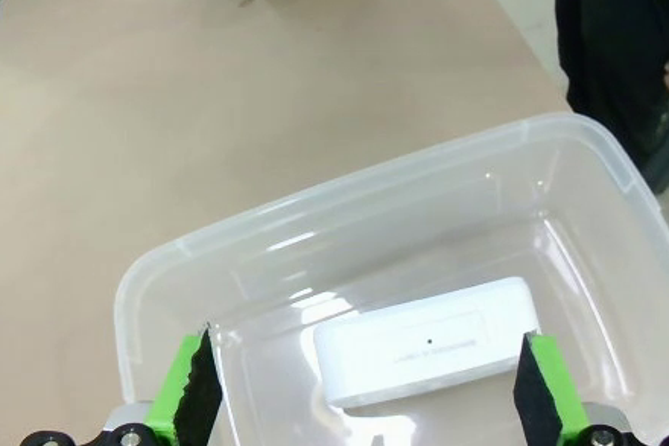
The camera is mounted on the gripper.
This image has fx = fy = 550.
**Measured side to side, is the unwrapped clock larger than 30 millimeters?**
Yes

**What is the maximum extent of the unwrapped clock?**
My estimate is 131 millimeters.

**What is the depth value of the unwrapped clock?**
The depth is 301 millimeters.

